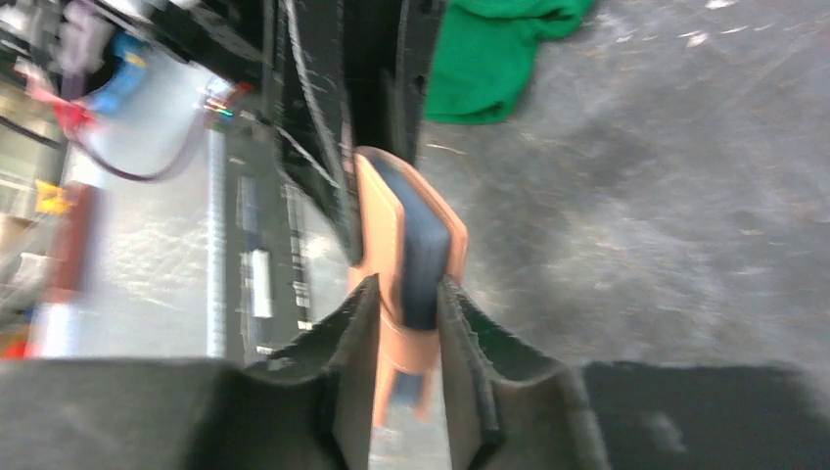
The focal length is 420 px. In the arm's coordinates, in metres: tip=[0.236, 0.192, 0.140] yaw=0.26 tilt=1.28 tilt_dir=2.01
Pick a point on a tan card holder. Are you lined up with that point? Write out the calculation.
Tan card holder: pixel (407, 352)
Where the gripper would land, going straight down: (408, 284)
Error right in the picture: about -0.009 m
Error up in the picture: about -0.022 m
Picture right, in the arm's axes = (cos(yaw), sin(yaw)) = (cos(0.26), sin(0.26)) = (0.966, 0.257)
Picture up, in the arm's axes = (-sin(yaw), cos(yaw)) = (-0.257, 0.966)
Move = error right * picture right + error up * picture up = -0.009 * (0.966, 0.257) + (-0.022) * (-0.257, 0.966) = (-0.003, -0.024) m
New position = tip + move = (0.236, 0.192) + (-0.003, -0.024) = (0.233, 0.168) m
Length of the move = sqrt((-0.003)^2 + (-0.024)^2) = 0.024 m
Lined up (within 0.02 m)? 0.024 >= 0.02, so no
